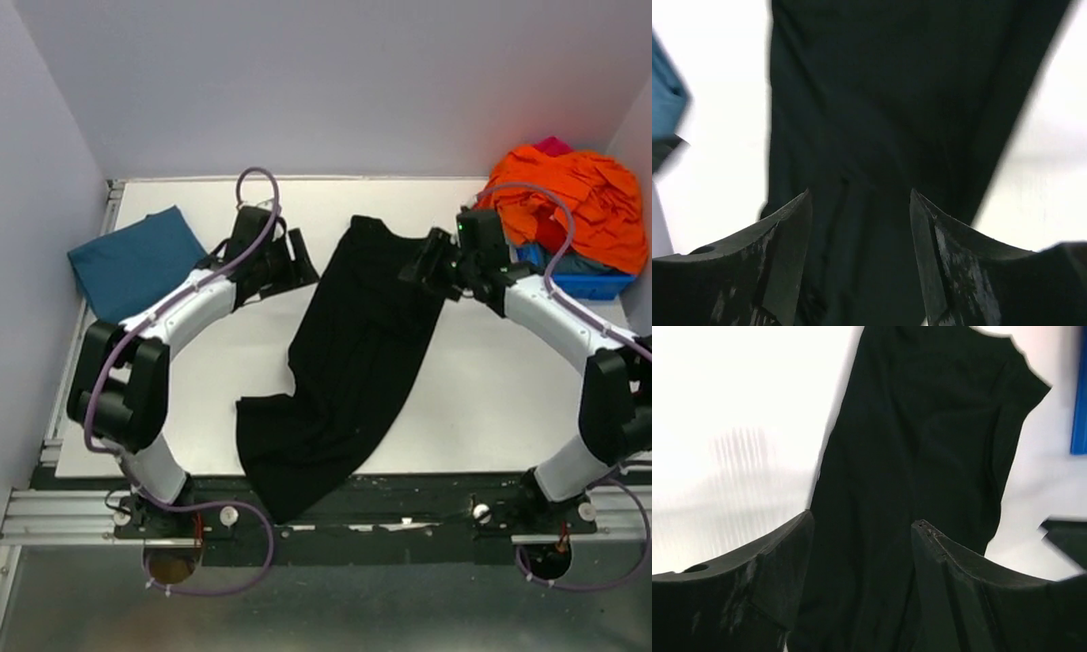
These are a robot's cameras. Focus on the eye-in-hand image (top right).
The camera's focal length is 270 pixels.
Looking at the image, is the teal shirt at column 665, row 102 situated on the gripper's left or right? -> left
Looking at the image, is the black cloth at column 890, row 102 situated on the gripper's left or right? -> right
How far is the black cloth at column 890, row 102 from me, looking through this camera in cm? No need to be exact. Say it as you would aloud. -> twenty-three centimetres
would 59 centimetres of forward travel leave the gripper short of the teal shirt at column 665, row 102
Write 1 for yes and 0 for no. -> 0
